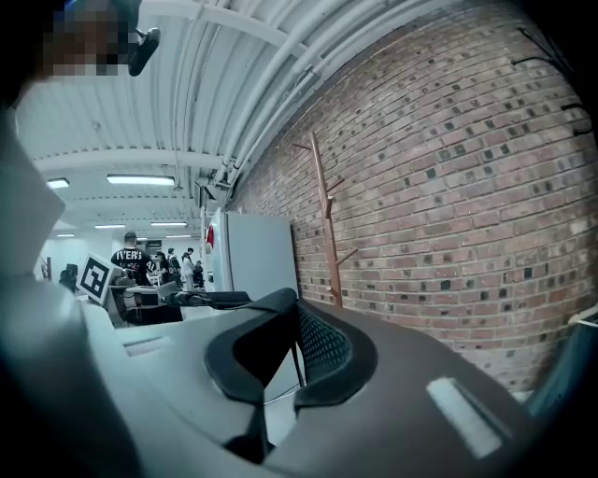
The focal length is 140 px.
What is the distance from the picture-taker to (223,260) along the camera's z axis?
0.76 m

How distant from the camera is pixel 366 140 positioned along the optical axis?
0.64m

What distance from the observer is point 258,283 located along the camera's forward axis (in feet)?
2.84

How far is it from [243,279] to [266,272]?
0.17m

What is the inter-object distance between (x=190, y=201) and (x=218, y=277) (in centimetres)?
331.6

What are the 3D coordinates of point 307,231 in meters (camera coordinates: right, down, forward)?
(0.063, -0.028, 1.049)

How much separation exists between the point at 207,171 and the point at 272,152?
178.8 cm

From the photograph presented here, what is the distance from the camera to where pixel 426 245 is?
46.7cm

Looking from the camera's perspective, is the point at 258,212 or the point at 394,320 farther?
the point at 258,212

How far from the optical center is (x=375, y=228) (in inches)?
25.70

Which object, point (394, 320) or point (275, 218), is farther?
point (275, 218)

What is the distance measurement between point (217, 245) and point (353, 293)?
88.0 cm

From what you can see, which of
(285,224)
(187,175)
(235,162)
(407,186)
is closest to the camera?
(407,186)

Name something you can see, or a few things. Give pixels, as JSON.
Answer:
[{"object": "strap", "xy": [300, 370]}]

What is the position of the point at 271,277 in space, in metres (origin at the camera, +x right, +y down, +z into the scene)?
(-0.193, 0.290, 0.933)

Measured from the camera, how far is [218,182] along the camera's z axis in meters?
2.25

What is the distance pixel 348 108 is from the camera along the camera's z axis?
68.4 centimetres

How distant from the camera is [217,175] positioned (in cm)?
207.5
